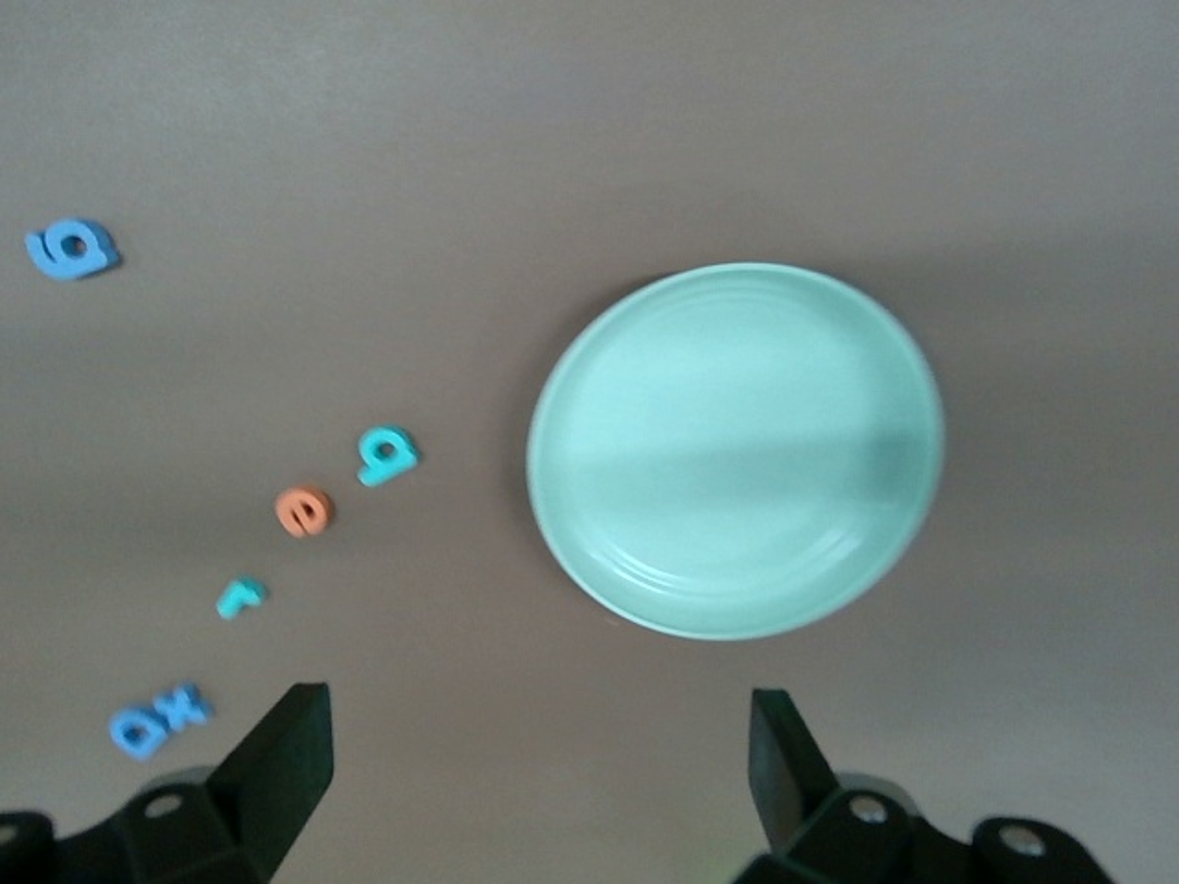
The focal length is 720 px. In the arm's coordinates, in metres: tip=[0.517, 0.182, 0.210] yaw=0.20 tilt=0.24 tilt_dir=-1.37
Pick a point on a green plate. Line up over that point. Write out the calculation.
Green plate: pixel (734, 441)
Going straight down, the gripper lands at: (567, 424)
Gap right in the image ≈ 0.085 m
Gap up in the image ≈ -0.014 m
Image right, in the arm's axes = (cos(yaw), sin(yaw)) = (cos(0.20), sin(0.20)) = (0.980, 0.199)
Image up, in the arm's axes = (-sin(yaw), cos(yaw)) = (-0.199, 0.980)
Move = gap right × image right + gap up × image up = 0.085 × (0.980, 0.199) + (-0.014) × (-0.199, 0.980) = (0.086, 0.003) m
Target = tip + move = (0.517, 0.182) + (0.086, 0.003) = (0.603, 0.185) m
Length of the move = √(0.086² + 0.003²) = 0.086 m
Lined up before the move (within 0.02 m)? 0.086 ≥ 0.02, so no
